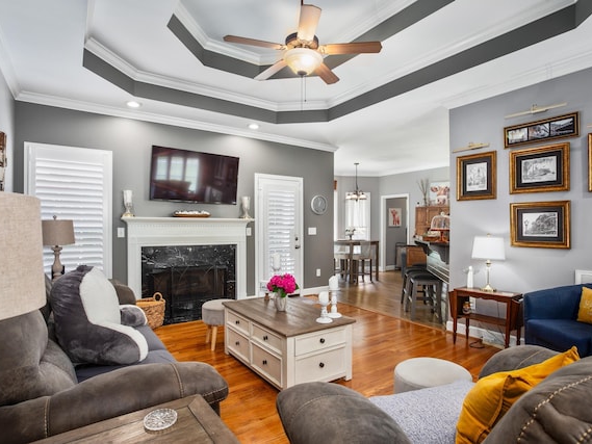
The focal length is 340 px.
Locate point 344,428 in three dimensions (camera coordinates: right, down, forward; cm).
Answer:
(14, 60, 99)

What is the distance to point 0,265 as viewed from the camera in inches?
26.0

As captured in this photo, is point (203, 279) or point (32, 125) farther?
point (203, 279)

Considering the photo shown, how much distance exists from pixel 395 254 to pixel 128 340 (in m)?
8.67

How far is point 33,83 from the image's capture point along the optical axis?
11.8 ft

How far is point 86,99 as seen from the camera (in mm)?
4015

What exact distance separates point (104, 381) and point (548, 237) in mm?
3743

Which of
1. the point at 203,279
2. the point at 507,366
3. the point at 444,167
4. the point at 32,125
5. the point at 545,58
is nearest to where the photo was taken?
the point at 507,366

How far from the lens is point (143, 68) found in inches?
150

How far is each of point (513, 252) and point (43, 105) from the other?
213 inches

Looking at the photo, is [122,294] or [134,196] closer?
[122,294]

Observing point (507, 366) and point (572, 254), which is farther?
point (572, 254)

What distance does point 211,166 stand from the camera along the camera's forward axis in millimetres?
4936

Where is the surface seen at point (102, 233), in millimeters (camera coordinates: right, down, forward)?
(-2332, 138, 4205)

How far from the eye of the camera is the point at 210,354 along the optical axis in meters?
3.43

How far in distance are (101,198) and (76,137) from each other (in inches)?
29.6

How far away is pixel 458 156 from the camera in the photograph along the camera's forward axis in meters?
4.08

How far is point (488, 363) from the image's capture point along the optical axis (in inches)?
59.1

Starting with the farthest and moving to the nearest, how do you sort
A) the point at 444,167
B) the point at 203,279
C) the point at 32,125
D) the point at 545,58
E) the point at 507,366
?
the point at 444,167, the point at 203,279, the point at 32,125, the point at 545,58, the point at 507,366

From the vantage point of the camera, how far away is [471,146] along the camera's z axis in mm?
3891

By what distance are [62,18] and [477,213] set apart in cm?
419

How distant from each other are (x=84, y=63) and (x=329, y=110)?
117 inches

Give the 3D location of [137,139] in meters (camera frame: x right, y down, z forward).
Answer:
(-2.04, -1.06, 4.49)
